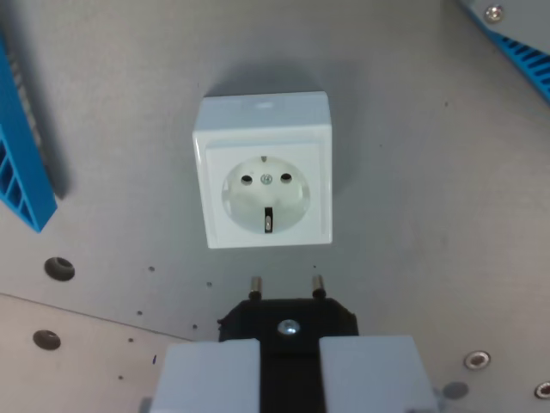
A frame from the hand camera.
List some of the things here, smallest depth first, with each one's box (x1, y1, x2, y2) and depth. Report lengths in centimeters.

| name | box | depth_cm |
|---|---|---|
| blue plastic part | [474, 17, 550, 102] | 22.9 |
| white power socket | [193, 92, 332, 249] | 24.1 |
| blue plastic part | [0, 41, 57, 232] | 25.8 |

